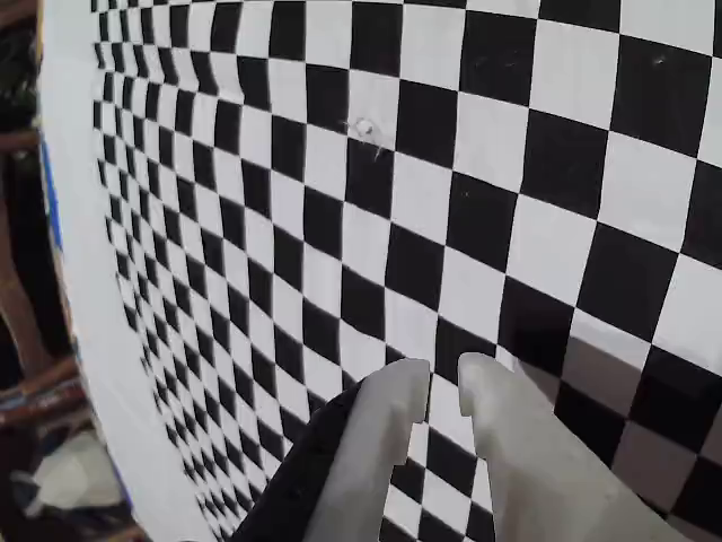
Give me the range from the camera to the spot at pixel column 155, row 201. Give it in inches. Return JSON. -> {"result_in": 11.6}
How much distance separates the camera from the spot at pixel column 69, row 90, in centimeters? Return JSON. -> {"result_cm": 38.7}
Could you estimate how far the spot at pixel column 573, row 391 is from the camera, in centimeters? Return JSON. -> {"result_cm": 14.1}
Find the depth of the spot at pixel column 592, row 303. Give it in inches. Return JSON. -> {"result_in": 5.2}
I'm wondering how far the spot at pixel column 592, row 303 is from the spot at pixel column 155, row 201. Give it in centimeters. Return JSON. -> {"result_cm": 24.0}
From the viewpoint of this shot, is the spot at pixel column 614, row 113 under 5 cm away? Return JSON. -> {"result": false}
